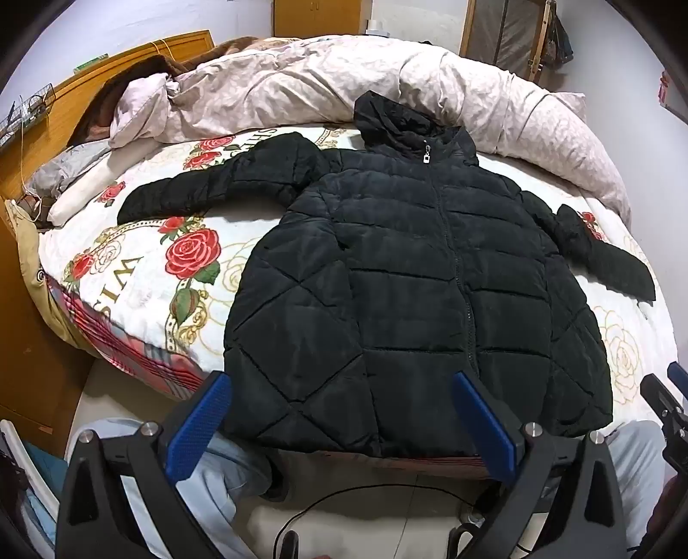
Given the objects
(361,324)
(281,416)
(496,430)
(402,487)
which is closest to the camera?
(496,430)

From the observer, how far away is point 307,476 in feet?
1.63

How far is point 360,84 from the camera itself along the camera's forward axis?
1.690ft

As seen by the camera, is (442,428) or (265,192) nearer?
(442,428)

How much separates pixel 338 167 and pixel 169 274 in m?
0.33

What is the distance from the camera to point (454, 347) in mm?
240

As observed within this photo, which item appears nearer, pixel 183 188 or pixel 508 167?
pixel 183 188

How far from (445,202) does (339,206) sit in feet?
0.58

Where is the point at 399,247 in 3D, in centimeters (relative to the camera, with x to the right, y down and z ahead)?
(6.9, -5.6, 30.2)

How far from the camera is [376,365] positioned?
0.23 metres

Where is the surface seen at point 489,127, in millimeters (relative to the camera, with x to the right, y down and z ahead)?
(399, -449, 519)

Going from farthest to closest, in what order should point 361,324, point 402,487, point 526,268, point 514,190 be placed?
point 402,487
point 514,190
point 526,268
point 361,324

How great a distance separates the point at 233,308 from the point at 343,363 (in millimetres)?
124

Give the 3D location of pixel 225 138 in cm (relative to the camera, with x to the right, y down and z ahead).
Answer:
(-31.5, -42.6, 58.1)

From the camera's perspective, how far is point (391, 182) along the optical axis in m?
0.39

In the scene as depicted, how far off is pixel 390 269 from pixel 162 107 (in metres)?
0.77

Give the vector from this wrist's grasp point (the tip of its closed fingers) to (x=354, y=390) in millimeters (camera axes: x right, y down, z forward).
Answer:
(13, 49, 90)

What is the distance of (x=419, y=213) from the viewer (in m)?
0.35

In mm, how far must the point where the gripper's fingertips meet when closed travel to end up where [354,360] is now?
108

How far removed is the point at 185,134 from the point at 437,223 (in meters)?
0.74

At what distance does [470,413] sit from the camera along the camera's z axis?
9.1 cm

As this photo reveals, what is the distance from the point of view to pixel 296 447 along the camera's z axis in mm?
192

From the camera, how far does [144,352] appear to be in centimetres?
27.8

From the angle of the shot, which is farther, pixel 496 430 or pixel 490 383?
pixel 490 383

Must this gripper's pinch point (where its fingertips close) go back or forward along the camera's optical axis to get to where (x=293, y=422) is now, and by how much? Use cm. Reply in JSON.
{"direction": "forward", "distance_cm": 6.6}

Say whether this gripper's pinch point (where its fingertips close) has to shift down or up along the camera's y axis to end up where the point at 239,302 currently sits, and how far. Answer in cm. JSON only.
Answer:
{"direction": "up", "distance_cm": 2.7}

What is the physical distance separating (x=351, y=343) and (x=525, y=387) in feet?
0.63
